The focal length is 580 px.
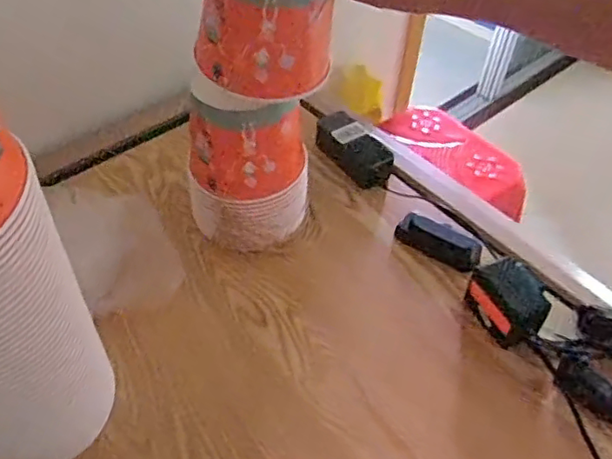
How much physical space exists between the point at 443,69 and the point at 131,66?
1.43 m

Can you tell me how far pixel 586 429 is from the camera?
0.68m

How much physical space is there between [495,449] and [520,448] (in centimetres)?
2.4

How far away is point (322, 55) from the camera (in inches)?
24.10

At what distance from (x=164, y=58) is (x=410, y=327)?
66.4 cm

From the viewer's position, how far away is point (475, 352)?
0.74 m

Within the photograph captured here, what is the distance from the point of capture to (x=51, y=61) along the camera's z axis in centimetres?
97.3

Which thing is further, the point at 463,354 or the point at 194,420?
the point at 463,354

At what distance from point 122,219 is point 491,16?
1.722 ft

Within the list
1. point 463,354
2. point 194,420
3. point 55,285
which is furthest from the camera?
point 463,354

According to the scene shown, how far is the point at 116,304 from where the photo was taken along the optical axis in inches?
28.93

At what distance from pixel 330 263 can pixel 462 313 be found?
6.66 inches

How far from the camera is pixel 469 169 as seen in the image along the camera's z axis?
45.97 inches

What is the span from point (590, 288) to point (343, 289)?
307mm

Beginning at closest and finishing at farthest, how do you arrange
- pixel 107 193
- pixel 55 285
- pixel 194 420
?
1. pixel 55 285
2. pixel 194 420
3. pixel 107 193

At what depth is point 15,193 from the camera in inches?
14.67

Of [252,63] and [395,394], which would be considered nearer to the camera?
[252,63]

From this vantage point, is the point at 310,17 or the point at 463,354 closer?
the point at 310,17

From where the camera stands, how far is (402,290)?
780 mm

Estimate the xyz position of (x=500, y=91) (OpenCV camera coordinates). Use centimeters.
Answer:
(67.8, -49.9, 218.2)

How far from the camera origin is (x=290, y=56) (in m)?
0.59

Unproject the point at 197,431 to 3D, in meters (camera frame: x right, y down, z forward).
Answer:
(-0.123, 0.223, 0.651)

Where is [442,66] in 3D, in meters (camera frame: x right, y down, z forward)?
(0.479, -0.594, 2.163)
